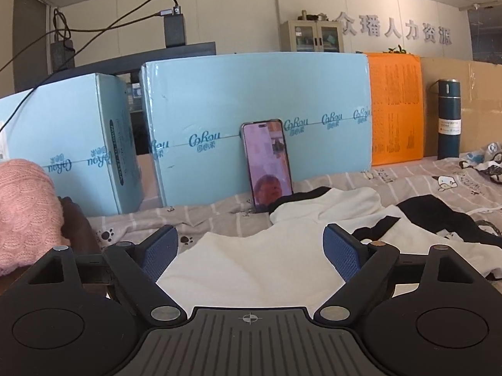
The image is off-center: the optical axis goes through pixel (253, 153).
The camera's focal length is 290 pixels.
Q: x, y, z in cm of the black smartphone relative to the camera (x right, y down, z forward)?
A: (2.2, -3.6, 49.9)
